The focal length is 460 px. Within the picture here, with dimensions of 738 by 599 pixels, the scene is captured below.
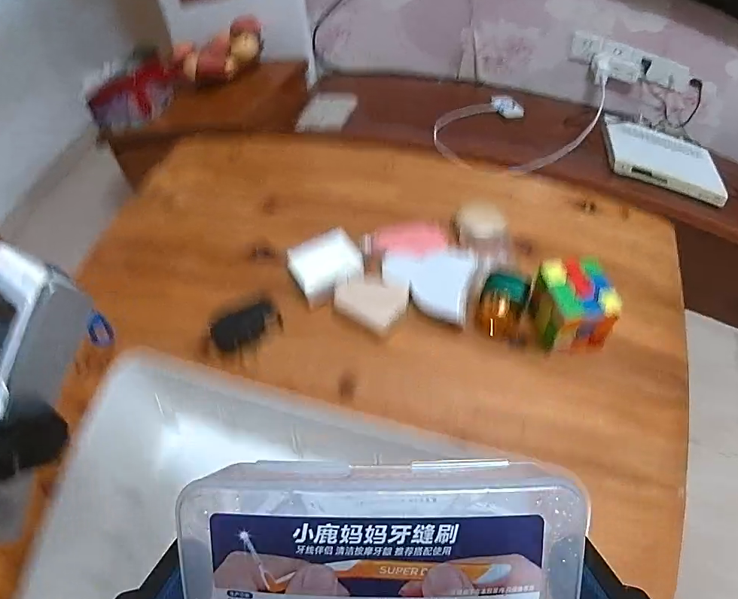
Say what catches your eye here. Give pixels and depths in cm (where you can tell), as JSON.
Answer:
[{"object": "blue label", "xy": [379, 581], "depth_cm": 7.4}, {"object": "white bin", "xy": [255, 453]}, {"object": "wooden sideboard", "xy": [526, 129], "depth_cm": 106.2}, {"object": "clear jar", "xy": [481, 227]}]

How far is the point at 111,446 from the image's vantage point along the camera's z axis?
26.3cm

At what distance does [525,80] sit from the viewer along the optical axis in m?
1.170

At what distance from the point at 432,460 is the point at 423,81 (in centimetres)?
125.0

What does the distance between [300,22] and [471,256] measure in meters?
1.051

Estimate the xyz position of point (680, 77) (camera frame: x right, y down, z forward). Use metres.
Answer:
(0.805, -0.666, 0.951)

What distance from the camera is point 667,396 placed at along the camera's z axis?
1.058ft

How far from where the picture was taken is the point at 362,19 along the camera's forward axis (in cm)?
116.0

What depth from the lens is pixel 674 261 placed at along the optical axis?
415mm

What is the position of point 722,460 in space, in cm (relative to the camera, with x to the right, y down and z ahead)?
(87.8, 33.9, 85.3)

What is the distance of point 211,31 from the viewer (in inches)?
45.26

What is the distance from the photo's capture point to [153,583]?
0.074 m

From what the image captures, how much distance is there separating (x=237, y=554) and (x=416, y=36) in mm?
1363

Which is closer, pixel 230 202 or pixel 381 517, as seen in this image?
pixel 381 517

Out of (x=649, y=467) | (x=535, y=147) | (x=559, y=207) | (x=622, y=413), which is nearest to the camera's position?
(x=649, y=467)

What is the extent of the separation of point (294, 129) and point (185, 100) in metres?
0.311

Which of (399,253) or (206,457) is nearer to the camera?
(206,457)

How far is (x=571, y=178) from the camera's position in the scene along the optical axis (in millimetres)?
950
